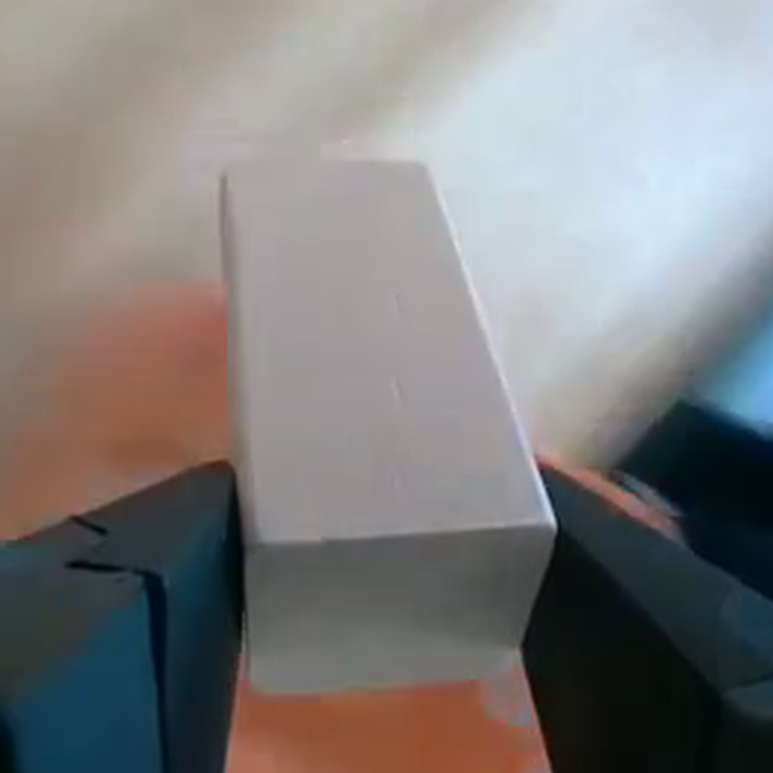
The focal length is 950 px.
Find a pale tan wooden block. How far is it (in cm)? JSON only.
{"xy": [395, 500], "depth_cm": 8.8}
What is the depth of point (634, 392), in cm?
30.2
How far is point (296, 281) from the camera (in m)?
0.111
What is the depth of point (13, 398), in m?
0.223
